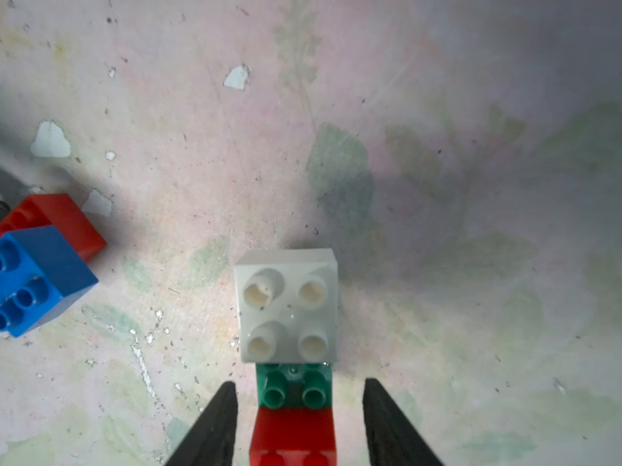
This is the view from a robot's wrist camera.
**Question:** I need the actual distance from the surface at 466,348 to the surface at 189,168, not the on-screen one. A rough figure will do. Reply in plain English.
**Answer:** In the real scene, the surface at 466,348 and the surface at 189,168 are separated by 173 mm, point to point.

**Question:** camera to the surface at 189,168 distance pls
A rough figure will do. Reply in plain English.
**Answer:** From the lens, the surface at 189,168 is about 130 mm away.

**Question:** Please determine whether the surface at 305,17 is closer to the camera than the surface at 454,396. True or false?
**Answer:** True.

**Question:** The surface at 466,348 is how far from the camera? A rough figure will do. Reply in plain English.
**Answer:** The range from the camera to the surface at 466,348 is 148 mm.

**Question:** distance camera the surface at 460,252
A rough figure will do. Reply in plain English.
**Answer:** The picture puts the surface at 460,252 at a depth of 140 mm.

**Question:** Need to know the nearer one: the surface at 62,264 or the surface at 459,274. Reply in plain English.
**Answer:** Of the two, the surface at 62,264 and the surface at 459,274, the one nearest the camera is the surface at 62,264.

